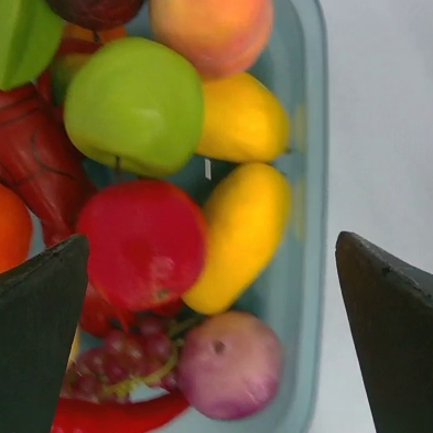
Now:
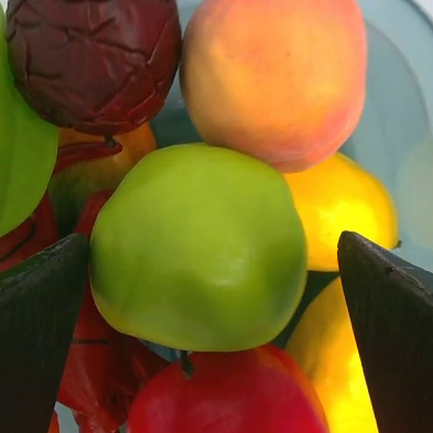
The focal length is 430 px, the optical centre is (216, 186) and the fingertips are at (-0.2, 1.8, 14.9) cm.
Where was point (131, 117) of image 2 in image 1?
[111, 17]
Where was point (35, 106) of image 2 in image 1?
[51, 2]
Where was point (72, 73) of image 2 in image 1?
out of view
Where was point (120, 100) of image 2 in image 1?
[105, 4]
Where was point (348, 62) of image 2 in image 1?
[248, 3]
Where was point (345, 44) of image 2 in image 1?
out of view
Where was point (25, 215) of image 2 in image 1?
[32, 76]
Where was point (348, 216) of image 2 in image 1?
[252, 120]
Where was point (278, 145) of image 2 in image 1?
[198, 51]
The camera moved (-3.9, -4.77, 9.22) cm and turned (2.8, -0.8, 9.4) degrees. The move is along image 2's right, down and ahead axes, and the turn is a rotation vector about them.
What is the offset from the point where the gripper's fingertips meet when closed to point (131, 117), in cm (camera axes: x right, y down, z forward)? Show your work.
Same point in image 1: (111, 17)
Lens distortion: small
With the camera's turn undone = (111, 17) rotated by (-2.8, 0.8, -9.4) degrees = (95, 60)
Shift in y = 60 - 117 = -57 px
Pixels from centre = 60 - 186 = -126 px
Depth = (focal length * move down - pixels from centre * move ahead) / shift = (430 * (-4.77) - (-126) * 9.22) / (-57) = (-2051.1 - (-1161.72)) / (-57) = -889.38 / (-57) = 15.6 cm
Right of the camera = (x - centre x) * depth / focal length = (131 - 216) * 15.6 / 430 = -3.1 cm
Down from the camera = (y - centre y) * depth / focal length = (117 - 186) * 15.6 / 430 = -2.5 cm
From the fingertips = (right, down, depth) - fingertips = (-3.1, -2.5, 15.6) - (-0.2, 1.8, 14.9) = (-2.9, -4.3, 0.7) cm
Would the fingertips close on that exact spot? no
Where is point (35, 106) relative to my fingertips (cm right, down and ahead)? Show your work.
Same point in image 1: (51, 2)
Lens distortion: small
With the camera's turn undone = (51, 2) rotated by (-2.8, 0.8, -9.4) degrees = (35, 55)
Shift in y = 55 - 106 = -51 px
Pixels from centre = 55 - 186 = -131 px
Depth = (focal length * move down - pixels from centre * move ahead) / shift = (430 * (-4.77) - (-131) * 9.22) / (-51) = (-2051.1 - (-1207.82)) / (-51) = -843.28 / (-51) = 16.5 cm
Right of the camera = (x - centre x) * depth / focal length = (35 - 216) * 16.5 / 430 = -6.9 cm
Down from the camera = (y - centre y) * depth / focal length = (106 - 186) * 16.5 / 430 = -3.1 cm
From the fingertips = (right, down, depth) - fingertips = (-6.9, -3.1, 16.5) - (-0.2, 1.8, 14.9) = (-6.7, -4.9, 1.6) cm
Would the fingertips close on that exact spot? no
